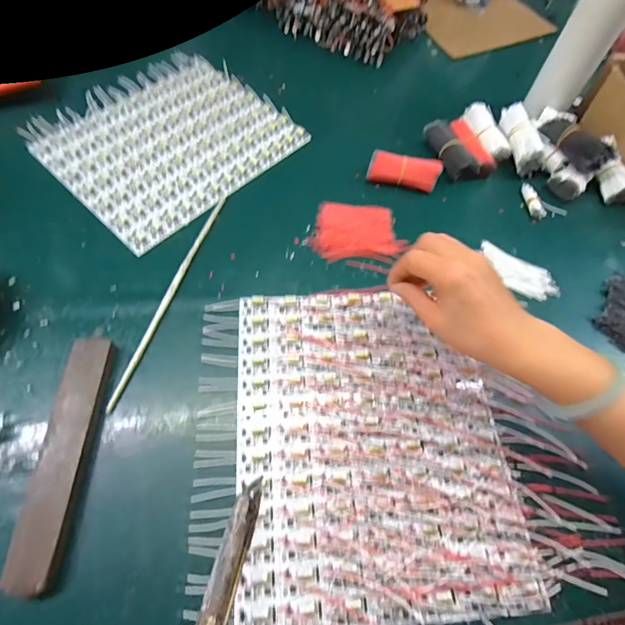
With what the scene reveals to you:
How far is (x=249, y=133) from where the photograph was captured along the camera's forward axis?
1.745ft

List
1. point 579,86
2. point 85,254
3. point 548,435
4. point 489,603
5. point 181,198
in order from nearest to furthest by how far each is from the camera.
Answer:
1. point 489,603
2. point 548,435
3. point 85,254
4. point 181,198
5. point 579,86

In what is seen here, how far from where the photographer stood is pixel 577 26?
1.605 ft

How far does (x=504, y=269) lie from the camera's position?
1.476ft

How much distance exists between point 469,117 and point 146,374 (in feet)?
1.791

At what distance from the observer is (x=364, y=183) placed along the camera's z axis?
0.510 meters

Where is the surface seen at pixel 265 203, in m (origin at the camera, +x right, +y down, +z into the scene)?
(-0.059, -0.137, 0.478)

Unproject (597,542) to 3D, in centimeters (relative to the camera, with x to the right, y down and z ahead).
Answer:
(24.1, 19.5, 32.2)

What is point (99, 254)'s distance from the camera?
0.428 metres

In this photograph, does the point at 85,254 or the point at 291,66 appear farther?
the point at 291,66

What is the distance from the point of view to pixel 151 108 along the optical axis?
21.34 inches

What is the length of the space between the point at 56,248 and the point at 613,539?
0.616m

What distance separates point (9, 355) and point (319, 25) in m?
0.679

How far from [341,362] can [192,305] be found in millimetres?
166

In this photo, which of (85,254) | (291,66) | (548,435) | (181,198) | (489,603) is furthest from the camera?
(291,66)

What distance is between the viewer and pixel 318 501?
32.2 centimetres

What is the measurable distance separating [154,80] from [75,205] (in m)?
0.253

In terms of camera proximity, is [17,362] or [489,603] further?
[17,362]

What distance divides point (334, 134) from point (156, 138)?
0.811ft

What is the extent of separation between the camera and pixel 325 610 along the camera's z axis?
0.290 meters

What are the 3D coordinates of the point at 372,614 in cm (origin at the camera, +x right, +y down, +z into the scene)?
(4.6, 22.9, 28.9)

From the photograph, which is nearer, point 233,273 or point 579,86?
point 233,273

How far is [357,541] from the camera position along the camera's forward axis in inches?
12.09
